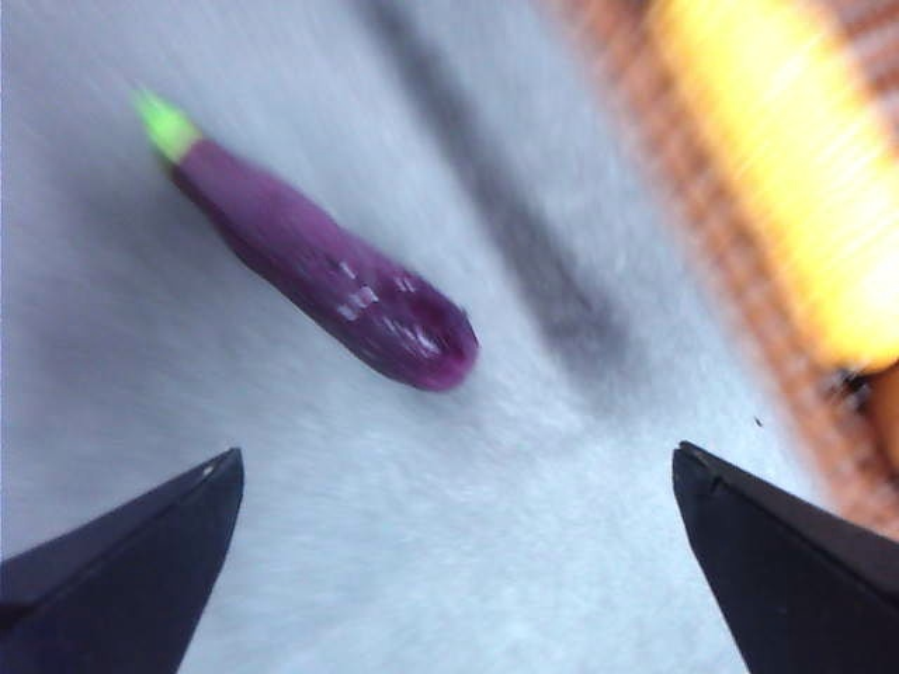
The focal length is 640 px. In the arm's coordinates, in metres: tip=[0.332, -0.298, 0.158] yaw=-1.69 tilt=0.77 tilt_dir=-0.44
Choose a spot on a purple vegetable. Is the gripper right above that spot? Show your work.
Purple vegetable: pixel (379, 308)
Where the gripper would land: (357, 524)
Offset right in the image: about -0.002 m
Offset up in the image: about 0.077 m
Image right, in the arm's axes = (cos(yaw), sin(yaw)) = (cos(-1.69), sin(-1.69)) = (-0.119, -0.993)
Image up, in the arm's axes = (-sin(yaw), cos(yaw)) = (0.993, -0.119)
Move = offset right * image right + offset up * image up = -0.002 * (-0.119, -0.993) + 0.077 * (0.993, -0.119) = (0.077, -0.007) m
Goal = tip + move = (0.332, -0.298) + (0.077, -0.007) = (0.409, -0.305) m
Length of the move = sqrt(0.077^2 + (-0.007)^2) = 0.077 m
Lined up (within 0.02 m)? 0.077 >= 0.02, so no
